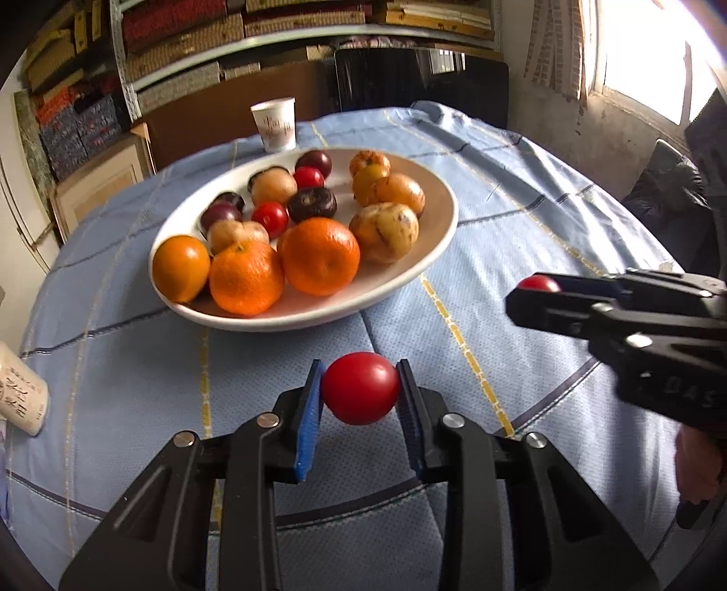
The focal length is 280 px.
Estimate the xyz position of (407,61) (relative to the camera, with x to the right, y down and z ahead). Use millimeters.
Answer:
(309, -1544, 1299)

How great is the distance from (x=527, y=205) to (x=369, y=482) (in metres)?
0.30

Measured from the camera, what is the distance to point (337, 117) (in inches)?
19.24

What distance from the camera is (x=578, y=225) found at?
0.720ft

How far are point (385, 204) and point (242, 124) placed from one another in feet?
3.84

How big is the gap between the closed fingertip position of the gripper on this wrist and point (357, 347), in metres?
0.03

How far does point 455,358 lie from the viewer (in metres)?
0.15

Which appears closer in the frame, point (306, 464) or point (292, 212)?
point (306, 464)

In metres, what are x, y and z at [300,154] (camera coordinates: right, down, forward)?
(-0.070, -0.171, 0.295)

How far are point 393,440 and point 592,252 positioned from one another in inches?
9.69

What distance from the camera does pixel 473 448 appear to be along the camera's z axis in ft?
0.21

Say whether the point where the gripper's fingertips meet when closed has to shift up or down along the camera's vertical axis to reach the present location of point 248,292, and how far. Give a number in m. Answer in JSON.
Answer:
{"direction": "up", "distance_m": 0.039}

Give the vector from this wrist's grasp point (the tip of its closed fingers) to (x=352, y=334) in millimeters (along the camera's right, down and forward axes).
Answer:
(-4, -14, 37)

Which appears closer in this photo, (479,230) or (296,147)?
(479,230)

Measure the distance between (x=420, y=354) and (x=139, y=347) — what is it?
20.7 centimetres

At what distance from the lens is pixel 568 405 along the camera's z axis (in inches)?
4.89

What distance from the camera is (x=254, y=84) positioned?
2.830ft

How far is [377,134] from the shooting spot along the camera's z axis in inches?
16.79

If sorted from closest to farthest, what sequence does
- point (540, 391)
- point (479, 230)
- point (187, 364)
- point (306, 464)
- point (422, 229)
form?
point (306, 464), point (540, 391), point (187, 364), point (422, 229), point (479, 230)

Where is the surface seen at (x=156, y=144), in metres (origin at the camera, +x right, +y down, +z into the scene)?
(-0.889, -0.680, 0.842)

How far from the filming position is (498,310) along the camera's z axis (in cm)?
17.5

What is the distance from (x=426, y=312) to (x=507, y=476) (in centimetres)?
12.2

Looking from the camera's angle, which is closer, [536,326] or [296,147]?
[536,326]

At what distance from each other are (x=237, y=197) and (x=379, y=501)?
271 millimetres

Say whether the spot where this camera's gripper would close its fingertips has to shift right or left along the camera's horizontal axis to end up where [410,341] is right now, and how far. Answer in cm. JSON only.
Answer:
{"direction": "right", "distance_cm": 3.0}

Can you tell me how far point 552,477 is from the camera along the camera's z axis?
0.166ft

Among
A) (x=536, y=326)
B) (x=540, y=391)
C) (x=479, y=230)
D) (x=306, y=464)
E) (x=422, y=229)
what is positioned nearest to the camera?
(x=306, y=464)
